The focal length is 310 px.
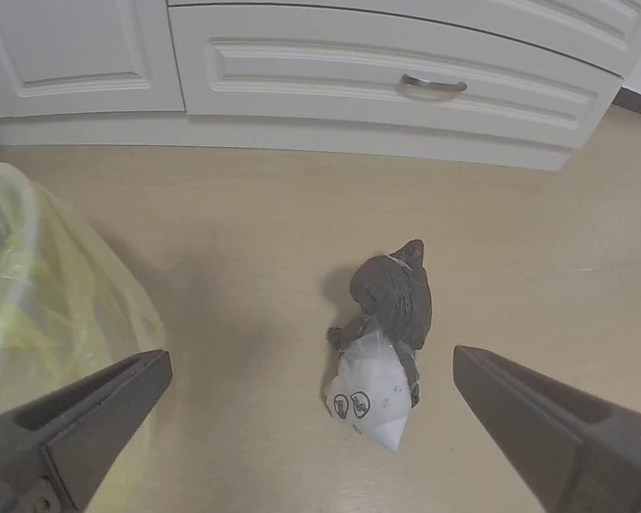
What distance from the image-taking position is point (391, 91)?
434mm

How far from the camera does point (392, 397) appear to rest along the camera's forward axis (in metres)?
0.266

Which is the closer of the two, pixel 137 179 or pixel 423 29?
pixel 423 29

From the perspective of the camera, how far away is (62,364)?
14.2cm

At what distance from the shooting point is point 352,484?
28.9cm

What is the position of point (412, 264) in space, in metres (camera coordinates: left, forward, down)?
(-0.104, 0.345, 0.011)

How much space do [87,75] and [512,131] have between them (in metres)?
0.768

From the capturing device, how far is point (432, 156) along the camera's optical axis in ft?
1.845

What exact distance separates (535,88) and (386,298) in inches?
18.00

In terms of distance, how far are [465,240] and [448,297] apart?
11.2cm

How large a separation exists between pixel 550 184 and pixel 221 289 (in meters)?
0.686

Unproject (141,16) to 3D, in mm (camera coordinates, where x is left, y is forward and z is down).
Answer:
(251, 305, -324)

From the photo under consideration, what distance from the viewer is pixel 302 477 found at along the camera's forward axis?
290 mm

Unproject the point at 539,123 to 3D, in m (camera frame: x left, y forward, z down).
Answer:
(-0.417, 0.476, -0.231)

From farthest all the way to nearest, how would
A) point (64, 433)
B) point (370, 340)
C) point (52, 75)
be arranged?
point (52, 75)
point (370, 340)
point (64, 433)

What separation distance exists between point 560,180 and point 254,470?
0.783 meters

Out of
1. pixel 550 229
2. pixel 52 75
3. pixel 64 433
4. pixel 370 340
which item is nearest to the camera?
pixel 64 433

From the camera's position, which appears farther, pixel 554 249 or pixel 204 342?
pixel 554 249

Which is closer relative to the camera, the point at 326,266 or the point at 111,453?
the point at 111,453

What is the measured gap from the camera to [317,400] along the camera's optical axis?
335mm

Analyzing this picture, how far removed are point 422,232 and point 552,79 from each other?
1.157 feet

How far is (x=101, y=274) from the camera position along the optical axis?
19.6 centimetres

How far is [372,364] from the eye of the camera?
29.2 cm
